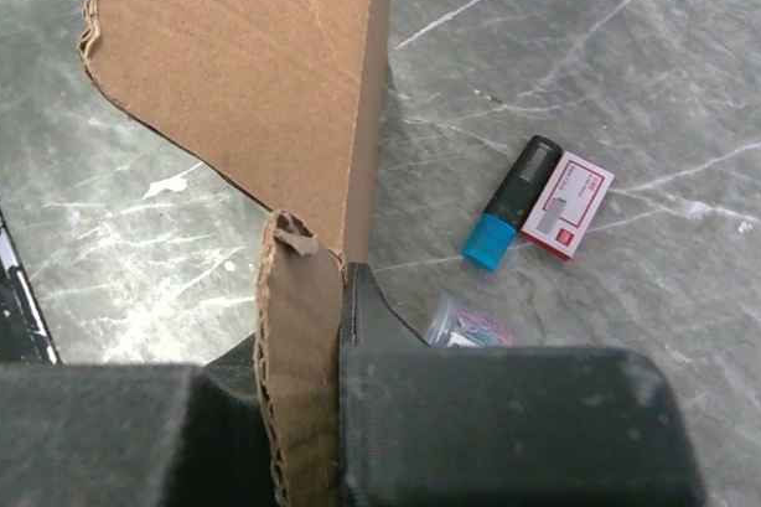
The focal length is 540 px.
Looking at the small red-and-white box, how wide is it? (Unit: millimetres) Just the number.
37
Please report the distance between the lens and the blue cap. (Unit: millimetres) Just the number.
365
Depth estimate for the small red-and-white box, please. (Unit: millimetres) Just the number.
370
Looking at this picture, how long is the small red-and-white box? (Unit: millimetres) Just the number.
69
